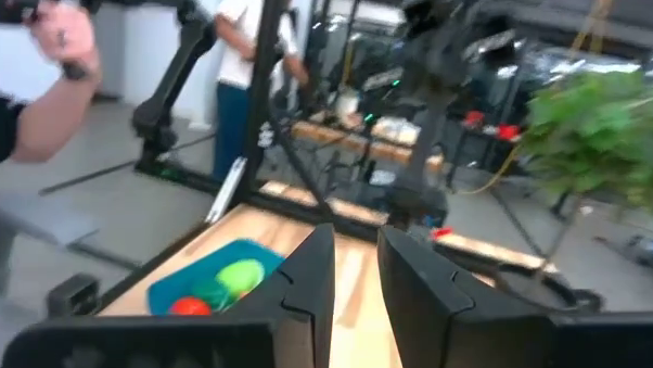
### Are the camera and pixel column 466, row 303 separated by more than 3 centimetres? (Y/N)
Y

